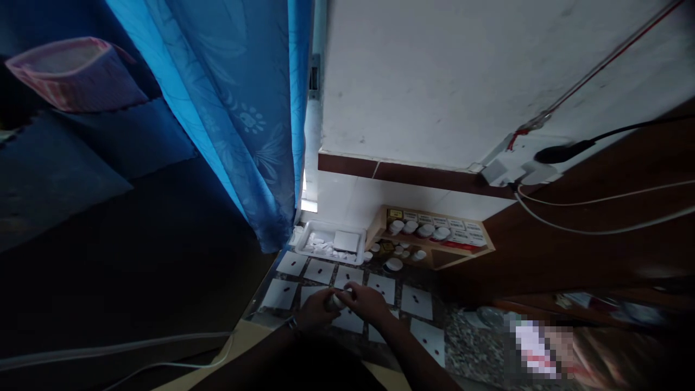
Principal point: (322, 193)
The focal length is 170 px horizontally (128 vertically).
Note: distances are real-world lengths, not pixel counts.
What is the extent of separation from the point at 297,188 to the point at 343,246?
15.61 inches

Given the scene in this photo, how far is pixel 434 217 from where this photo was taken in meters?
0.536

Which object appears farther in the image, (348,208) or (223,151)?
(348,208)

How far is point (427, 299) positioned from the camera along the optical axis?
0.600 meters

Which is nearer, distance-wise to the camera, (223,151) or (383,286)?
(223,151)

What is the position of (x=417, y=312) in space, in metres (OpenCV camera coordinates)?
(0.310, 0.518, 0.564)

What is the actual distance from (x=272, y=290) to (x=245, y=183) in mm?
511

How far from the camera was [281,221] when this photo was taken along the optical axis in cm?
81.3

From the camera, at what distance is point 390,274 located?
25.90 inches

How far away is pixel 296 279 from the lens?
2.106ft

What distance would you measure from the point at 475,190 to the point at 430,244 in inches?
10.43

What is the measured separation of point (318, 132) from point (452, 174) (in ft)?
1.216

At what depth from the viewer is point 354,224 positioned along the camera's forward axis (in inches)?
28.41

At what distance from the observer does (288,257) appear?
0.709 meters

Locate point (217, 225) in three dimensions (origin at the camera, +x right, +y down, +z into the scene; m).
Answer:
(-0.910, 0.365, 1.481)

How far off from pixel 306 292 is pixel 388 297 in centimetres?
28.6

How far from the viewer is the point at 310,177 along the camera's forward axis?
663 millimetres

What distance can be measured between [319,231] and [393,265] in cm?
34.6

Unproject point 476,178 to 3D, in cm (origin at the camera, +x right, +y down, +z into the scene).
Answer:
(36.0, -4.8, 40.5)

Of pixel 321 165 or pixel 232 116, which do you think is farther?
pixel 321 165

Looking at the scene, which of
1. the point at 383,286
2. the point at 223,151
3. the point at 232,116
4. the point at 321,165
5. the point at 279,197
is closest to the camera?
the point at 232,116

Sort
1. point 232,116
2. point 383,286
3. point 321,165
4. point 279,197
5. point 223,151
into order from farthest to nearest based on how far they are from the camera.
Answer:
point 321,165 → point 383,286 → point 279,197 → point 223,151 → point 232,116

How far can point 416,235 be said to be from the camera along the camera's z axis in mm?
544
